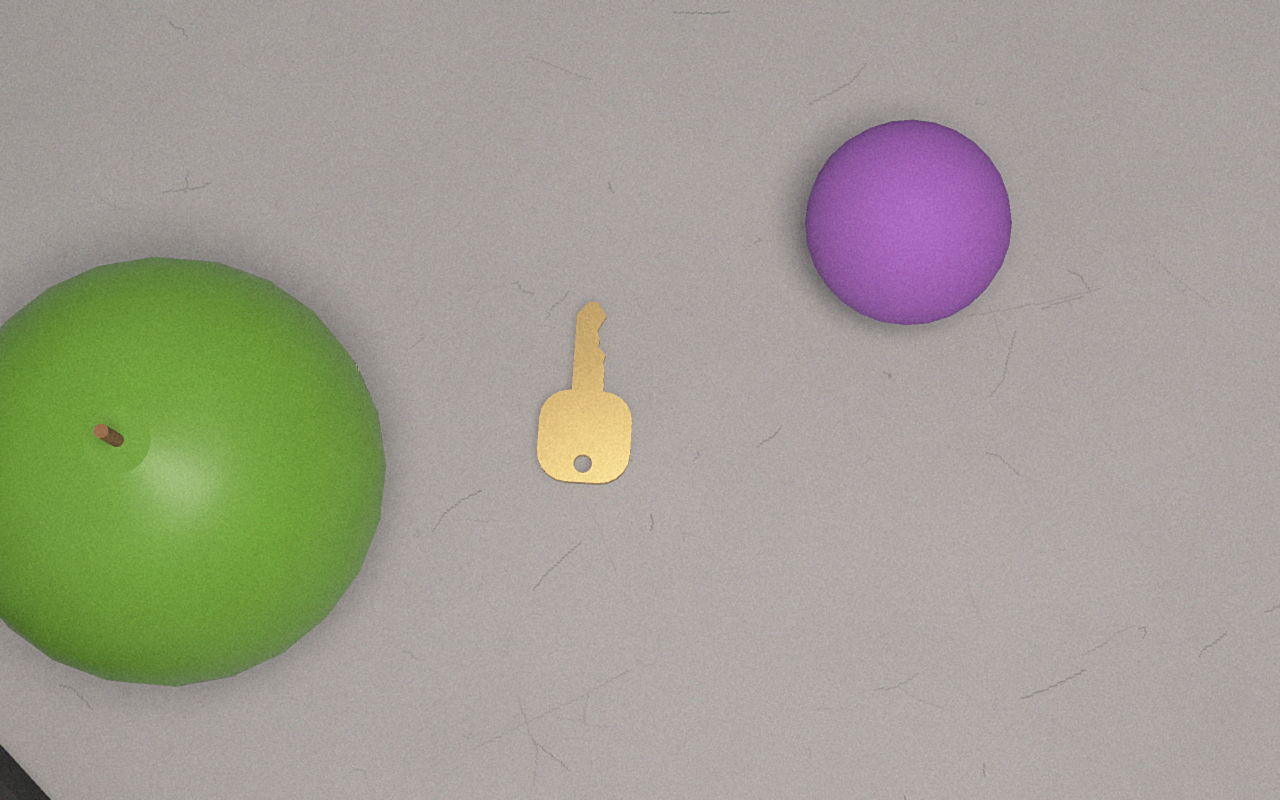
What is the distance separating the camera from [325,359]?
1.189 feet

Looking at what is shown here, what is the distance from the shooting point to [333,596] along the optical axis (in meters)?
0.369

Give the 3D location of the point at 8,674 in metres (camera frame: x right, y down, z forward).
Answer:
(-0.134, 0.058, 0.407)

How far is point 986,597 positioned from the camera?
0.410 m

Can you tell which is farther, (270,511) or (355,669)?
(355,669)

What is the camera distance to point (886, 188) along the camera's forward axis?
0.383 m

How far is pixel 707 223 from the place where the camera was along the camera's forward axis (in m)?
0.425

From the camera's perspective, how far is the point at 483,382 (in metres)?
0.419

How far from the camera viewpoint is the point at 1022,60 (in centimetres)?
43.2

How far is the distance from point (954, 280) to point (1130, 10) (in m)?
0.092

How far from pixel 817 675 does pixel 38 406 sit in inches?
6.65

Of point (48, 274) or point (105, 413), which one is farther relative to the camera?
point (48, 274)

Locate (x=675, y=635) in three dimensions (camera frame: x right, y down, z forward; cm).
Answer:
(0.8, 5.0, 40.9)

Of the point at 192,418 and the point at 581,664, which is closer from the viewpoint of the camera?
the point at 192,418

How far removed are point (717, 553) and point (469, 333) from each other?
7.2 centimetres

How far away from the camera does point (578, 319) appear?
0.418 meters

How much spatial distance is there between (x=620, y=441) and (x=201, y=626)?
0.105m
